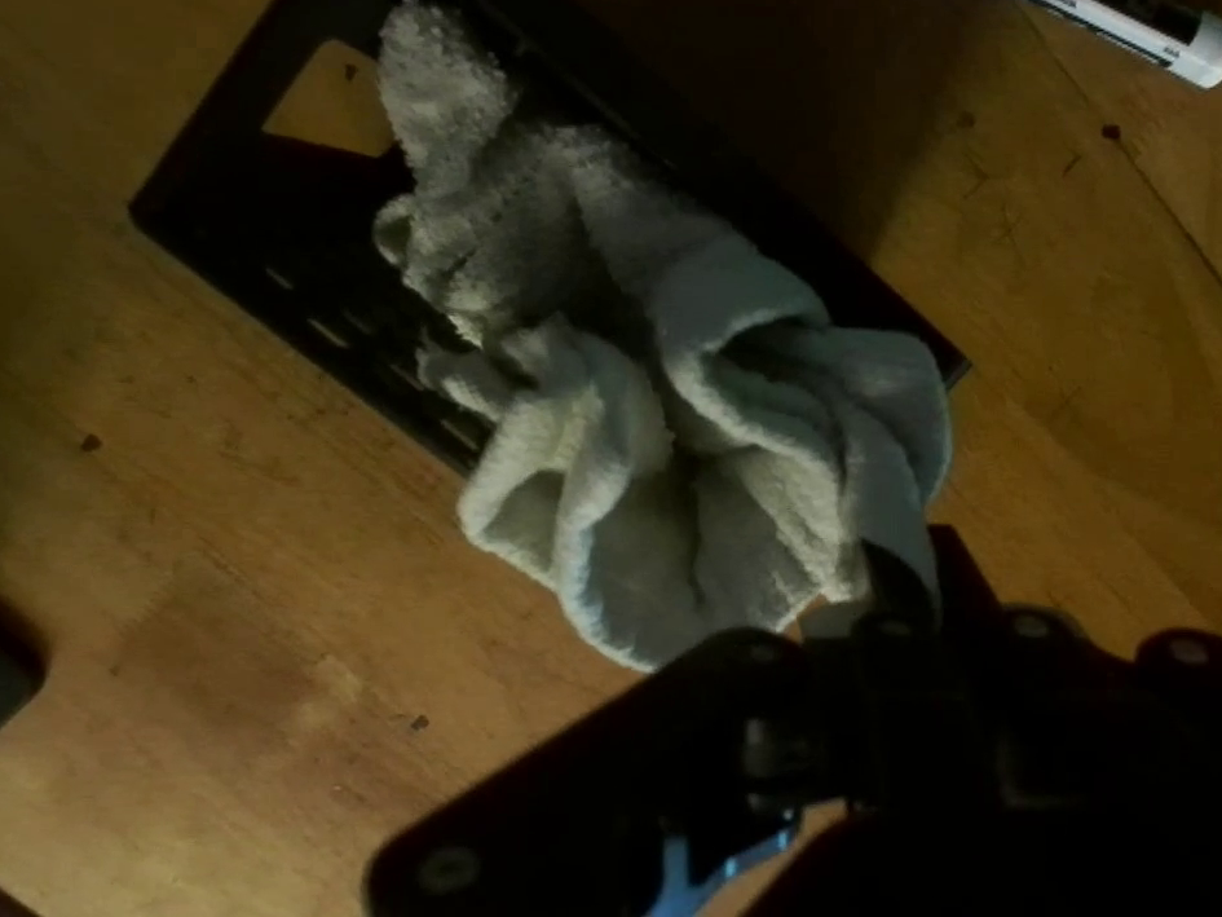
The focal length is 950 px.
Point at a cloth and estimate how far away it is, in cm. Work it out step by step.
Position in the image: (777, 395)
Edges: (486, 550), (721, 219)
Span in the image = √((721 − 486)² + (550 − 219)²) = 406 px
Real span ≈ 7.7 cm
Depth = focal length × real span / span in the image = 950 × 7.7 / 406 = 18.0 cm
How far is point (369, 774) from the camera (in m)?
0.337
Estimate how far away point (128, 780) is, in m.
0.331
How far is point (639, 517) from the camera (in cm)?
17.9
